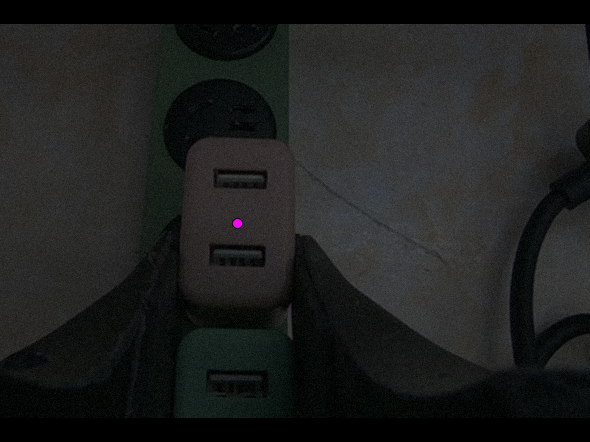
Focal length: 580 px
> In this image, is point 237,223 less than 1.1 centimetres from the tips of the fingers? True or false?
False.
